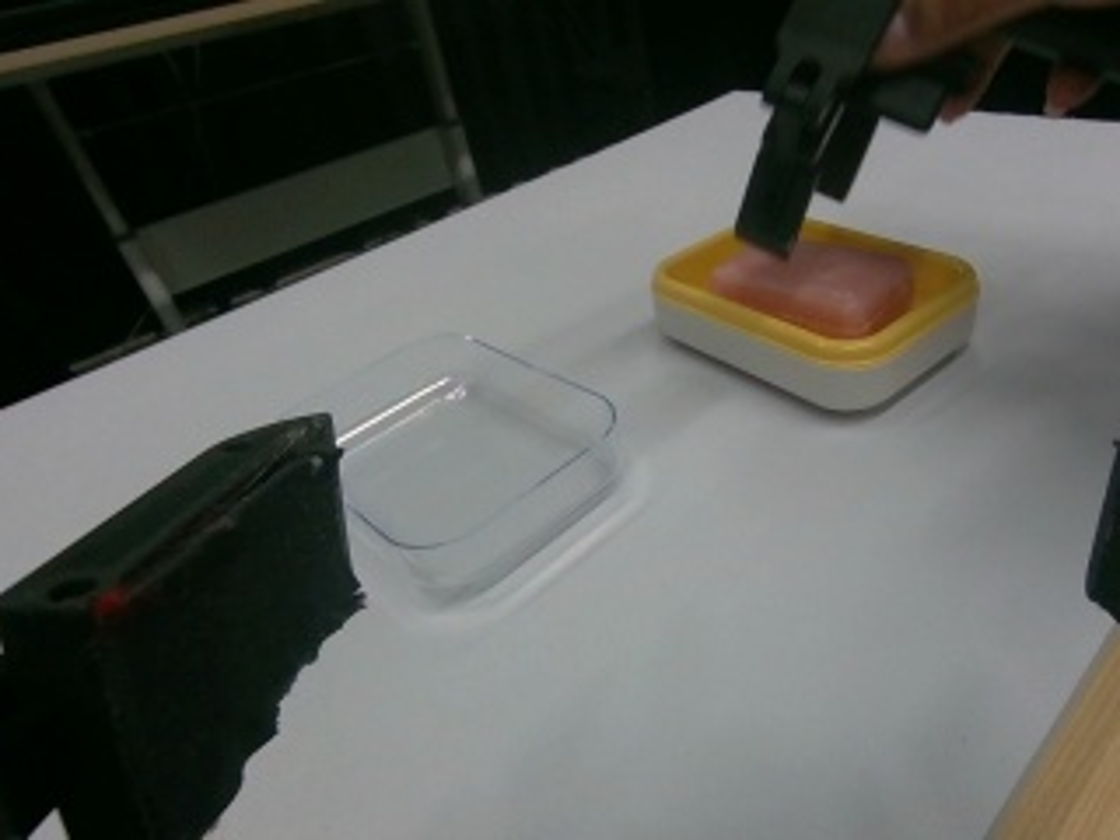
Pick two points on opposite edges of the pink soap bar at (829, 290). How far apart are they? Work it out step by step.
Physical span ~ 8.4 cm
Edge pixels: (716, 271), (909, 304)
Span in pixels = sqrt((909 - 716)**2 + (304 - 271)**2) = 196 px
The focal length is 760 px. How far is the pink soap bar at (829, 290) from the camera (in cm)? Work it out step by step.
Depth = focal length * physical span / span in pixels = 760 * 8.4 / 196 = 32.6 cm
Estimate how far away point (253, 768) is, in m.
0.220
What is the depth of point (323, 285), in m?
0.508
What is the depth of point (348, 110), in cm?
157.3
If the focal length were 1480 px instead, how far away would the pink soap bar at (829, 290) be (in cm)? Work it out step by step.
Depth = focal length * physical span / span in pixels = 1480 * 8.4 / 196 = 63.4 cm
